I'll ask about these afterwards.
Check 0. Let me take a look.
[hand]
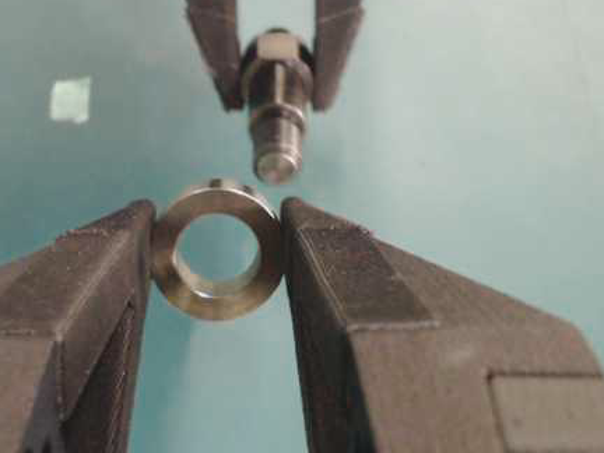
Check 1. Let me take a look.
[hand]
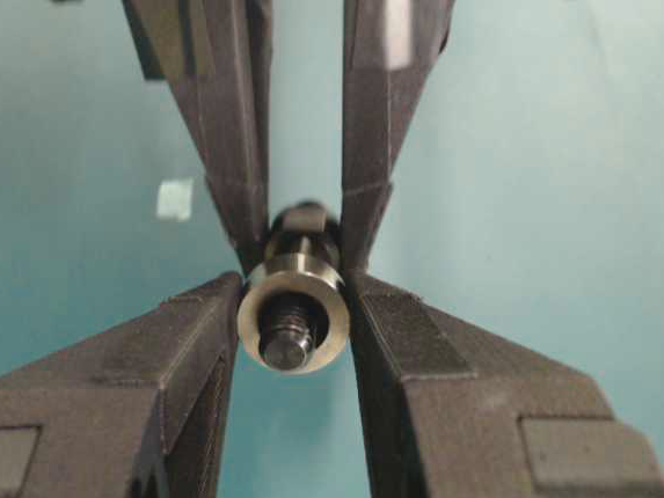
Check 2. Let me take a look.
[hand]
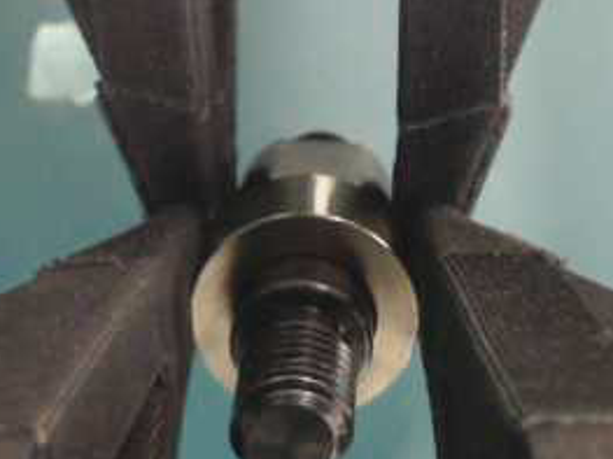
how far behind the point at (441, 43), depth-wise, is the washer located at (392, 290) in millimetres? approx. 25 millimeters
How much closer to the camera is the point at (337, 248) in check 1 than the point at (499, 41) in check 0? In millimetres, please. 168 millimeters
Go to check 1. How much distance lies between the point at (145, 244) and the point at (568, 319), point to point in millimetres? approx. 154 millimeters
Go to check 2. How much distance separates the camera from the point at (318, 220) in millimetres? approx. 159 millimeters
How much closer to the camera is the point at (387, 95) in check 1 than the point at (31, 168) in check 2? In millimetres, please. 100 millimeters
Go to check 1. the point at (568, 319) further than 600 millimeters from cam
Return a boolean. false
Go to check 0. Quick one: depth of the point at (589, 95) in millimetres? approx. 325 millimeters
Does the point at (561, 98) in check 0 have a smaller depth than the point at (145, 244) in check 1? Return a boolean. false
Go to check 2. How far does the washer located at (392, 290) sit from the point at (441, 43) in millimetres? approx. 34 millimeters
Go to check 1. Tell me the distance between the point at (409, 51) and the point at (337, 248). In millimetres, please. approx. 44 millimeters
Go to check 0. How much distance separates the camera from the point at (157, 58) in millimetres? approx. 298 millimeters
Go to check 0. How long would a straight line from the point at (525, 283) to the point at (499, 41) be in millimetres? approx. 94 millimeters
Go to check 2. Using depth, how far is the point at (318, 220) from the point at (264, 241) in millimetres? approx. 6 millimeters
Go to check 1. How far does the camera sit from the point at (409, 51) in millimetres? approx. 143 millimeters
